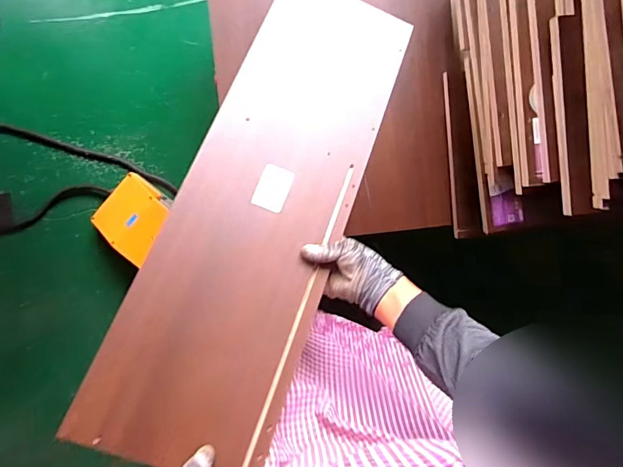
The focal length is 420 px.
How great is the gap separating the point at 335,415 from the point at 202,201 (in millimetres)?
345

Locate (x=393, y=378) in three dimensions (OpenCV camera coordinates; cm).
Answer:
(13.9, 24.2, 71.7)

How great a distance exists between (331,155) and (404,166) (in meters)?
0.42

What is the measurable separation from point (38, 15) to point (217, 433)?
1.33m

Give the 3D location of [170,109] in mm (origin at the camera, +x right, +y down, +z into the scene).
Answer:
(-411, -367, 1228)

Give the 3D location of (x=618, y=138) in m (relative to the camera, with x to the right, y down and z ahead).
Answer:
(0.421, -0.131, 0.546)

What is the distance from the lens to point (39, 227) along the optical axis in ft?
4.17

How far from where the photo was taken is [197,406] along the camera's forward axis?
20.85 inches

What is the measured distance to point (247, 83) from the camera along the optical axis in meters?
0.62

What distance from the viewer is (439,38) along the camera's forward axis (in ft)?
3.13

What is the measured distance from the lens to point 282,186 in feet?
1.94

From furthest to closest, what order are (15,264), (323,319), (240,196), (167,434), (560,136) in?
(15,264)
(323,319)
(560,136)
(240,196)
(167,434)

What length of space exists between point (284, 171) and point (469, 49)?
48.8 cm

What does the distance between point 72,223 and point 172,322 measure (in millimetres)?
936

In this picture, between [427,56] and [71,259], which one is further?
[71,259]

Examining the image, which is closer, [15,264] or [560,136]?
[560,136]

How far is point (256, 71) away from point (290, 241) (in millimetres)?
266

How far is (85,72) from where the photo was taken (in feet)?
4.04

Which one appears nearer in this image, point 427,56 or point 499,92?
point 499,92

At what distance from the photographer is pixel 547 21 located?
655mm

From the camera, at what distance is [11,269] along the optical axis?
50.83 inches

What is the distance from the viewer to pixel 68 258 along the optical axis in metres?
1.32

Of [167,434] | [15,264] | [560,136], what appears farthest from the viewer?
[15,264]
